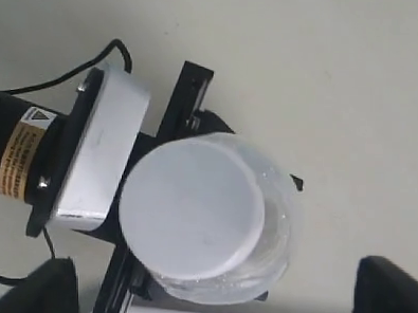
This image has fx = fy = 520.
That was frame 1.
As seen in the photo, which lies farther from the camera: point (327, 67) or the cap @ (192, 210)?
Point (327, 67).

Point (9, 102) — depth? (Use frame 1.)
294 millimetres.

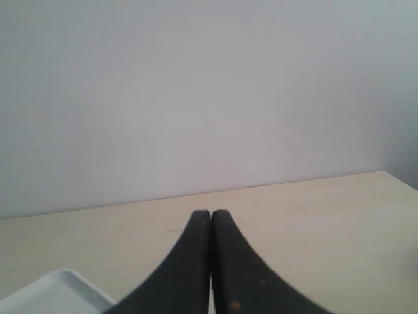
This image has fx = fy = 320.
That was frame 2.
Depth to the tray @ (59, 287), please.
471 millimetres.

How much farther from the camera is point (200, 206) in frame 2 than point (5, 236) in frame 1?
285 millimetres.

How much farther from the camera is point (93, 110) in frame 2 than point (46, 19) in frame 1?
206 millimetres.

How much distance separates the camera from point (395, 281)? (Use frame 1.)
102 millimetres.

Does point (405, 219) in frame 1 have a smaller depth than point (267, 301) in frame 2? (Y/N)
N.

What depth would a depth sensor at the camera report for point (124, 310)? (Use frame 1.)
298 millimetres.

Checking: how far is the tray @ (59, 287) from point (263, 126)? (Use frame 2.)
462 millimetres.

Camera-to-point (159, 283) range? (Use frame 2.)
71 millimetres.

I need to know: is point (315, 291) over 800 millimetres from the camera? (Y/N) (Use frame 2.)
N.

